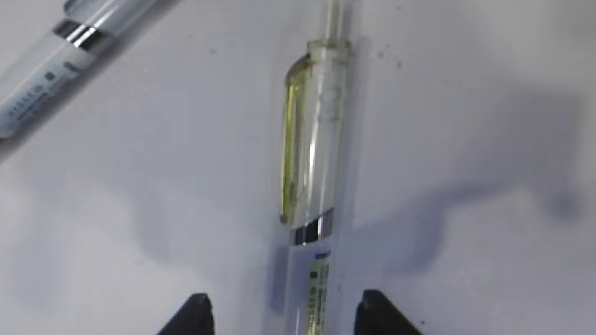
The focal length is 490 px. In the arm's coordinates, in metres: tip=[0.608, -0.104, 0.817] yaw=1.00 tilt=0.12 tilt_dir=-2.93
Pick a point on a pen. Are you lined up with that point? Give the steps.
Pen: at (100, 11)
Spot straight below the gripper: (283, 279)
Gap right in the image ≈ -0.045 m
Gap up in the image ≈ 0.068 m
Image right, in the arm's axes = (cos(yaw), sin(yaw)) = (cos(1.00), sin(1.00)) = (0.540, 0.841)
Image up, in the arm's axes = (-sin(yaw), cos(yaw)) = (-0.841, 0.540)
Move = gap right × image right + gap up × image up = -0.045 × (0.540, 0.841) + 0.068 × (-0.841, 0.540) = (-0.081, -0.001) m
New position = tip + move = (0.608, -0.104) + (-0.081, -0.001) = (0.527, -0.105) m
Distance to move = √((-0.081)² + (-0.001)²) = 0.081 m
Lined up (within 0.02 m)? 0.081 ≥ 0.02, so no
